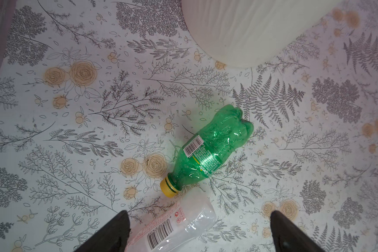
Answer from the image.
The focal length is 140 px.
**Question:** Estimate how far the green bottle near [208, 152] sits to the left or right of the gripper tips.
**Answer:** 0.5 inches to the right

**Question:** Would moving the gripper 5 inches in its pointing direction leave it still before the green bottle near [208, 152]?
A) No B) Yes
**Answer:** A) No

